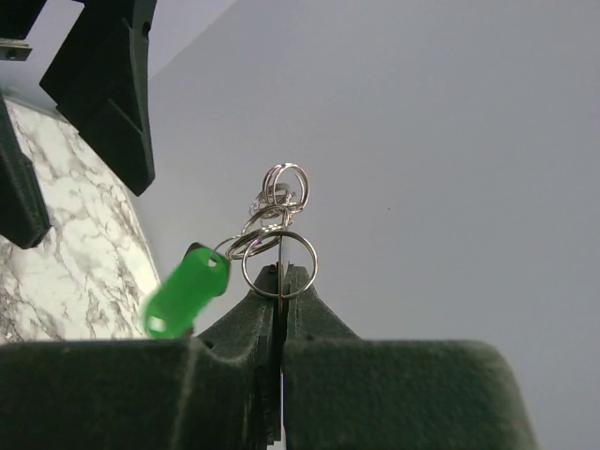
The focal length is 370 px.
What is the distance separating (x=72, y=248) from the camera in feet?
2.109

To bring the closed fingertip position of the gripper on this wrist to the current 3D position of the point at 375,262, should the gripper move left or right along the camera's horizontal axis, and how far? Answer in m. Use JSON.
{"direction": "right", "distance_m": 0.131}

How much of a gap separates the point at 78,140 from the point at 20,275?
38.1 cm

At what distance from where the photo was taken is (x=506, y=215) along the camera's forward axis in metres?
0.565

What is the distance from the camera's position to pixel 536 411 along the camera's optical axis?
526 mm

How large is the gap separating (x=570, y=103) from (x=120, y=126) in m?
0.627

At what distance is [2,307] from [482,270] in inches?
27.45

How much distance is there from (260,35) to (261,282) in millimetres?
787

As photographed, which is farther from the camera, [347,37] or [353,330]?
[347,37]

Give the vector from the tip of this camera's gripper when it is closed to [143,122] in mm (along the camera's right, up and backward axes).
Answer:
(-77, 74, -42)

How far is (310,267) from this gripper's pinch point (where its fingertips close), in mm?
528

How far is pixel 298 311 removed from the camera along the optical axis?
9.5cm

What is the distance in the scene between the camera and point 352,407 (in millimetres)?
29

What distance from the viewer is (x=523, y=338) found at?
54.2 cm

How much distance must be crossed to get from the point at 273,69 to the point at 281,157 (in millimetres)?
189

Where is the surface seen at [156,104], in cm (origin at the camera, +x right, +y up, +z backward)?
(-34.9, 29.3, -86.9)

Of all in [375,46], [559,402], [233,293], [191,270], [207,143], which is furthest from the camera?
[207,143]

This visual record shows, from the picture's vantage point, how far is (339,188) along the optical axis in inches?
26.55

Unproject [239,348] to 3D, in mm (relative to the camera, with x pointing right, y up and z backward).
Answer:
(-12, -23, -70)

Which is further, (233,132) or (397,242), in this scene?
(233,132)

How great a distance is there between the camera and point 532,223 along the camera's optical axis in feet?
1.807

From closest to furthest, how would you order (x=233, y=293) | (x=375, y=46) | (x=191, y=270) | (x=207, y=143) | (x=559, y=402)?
(x=191, y=270) < (x=559, y=402) < (x=375, y=46) < (x=233, y=293) < (x=207, y=143)

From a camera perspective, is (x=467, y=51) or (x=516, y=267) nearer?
(x=516, y=267)

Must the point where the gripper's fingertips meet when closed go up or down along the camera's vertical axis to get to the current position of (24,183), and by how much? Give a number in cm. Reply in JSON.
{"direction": "up", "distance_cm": 3.5}

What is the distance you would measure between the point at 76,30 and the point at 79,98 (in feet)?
0.106

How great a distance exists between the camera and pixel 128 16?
0.173 m

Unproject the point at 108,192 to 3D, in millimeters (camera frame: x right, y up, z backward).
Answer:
(-430, 77, -806)
